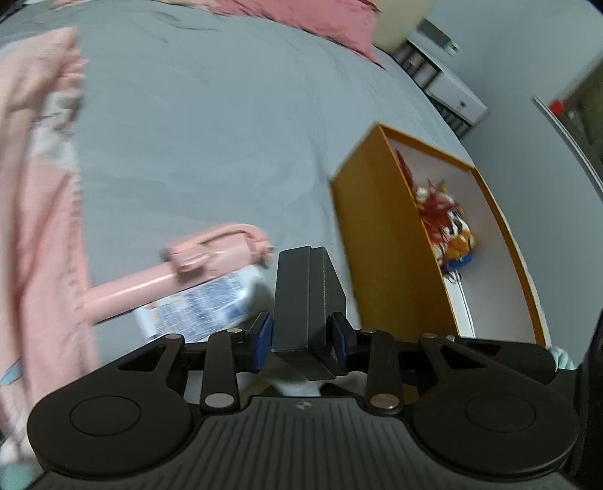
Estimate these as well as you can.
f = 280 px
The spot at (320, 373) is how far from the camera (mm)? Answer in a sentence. The spot at (320, 373) appears at a camera distance of 155mm.
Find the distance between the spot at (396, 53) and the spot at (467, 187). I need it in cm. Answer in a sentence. In the real scene, the spot at (396, 53) and the spot at (467, 187) are separated by 111.3cm, point to point.
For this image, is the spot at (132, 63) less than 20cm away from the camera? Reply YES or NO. NO.
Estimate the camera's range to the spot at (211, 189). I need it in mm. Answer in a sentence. The spot at (211, 189) sits 285mm from the camera.
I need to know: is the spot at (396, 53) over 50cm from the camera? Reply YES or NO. YES.
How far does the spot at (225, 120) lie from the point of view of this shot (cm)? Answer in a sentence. Seen from the camera, the spot at (225, 120) lies at a depth of 34.2cm.
